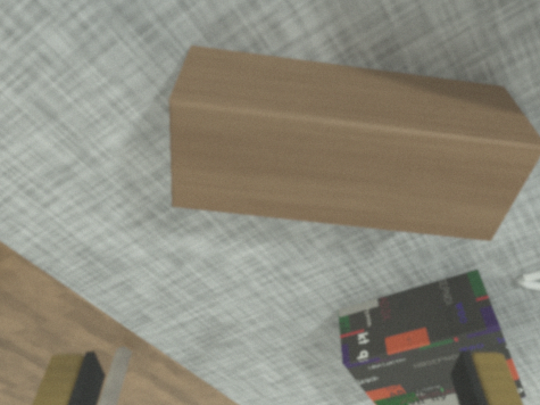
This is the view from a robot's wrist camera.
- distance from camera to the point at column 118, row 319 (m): 0.275
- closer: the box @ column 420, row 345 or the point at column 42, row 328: box @ column 420, row 345
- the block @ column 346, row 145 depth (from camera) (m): 0.144
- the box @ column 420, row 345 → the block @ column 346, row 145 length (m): 0.125
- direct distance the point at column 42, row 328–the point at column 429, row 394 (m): 1.711
